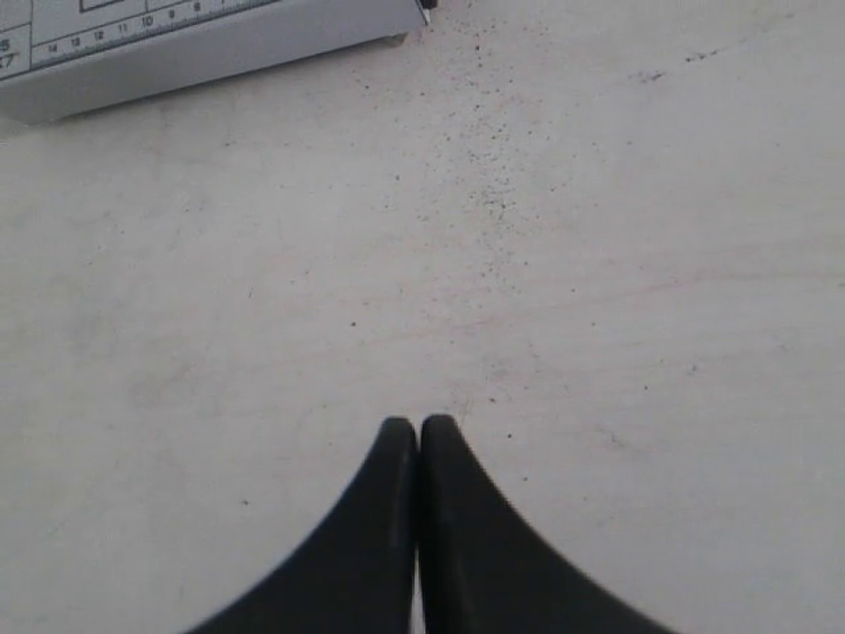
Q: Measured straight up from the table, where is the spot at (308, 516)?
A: roughly 0.0 in
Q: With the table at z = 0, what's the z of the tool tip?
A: roughly 3.8 in
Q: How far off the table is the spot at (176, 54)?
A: roughly 1.1 in
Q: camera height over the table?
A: roughly 8.4 in
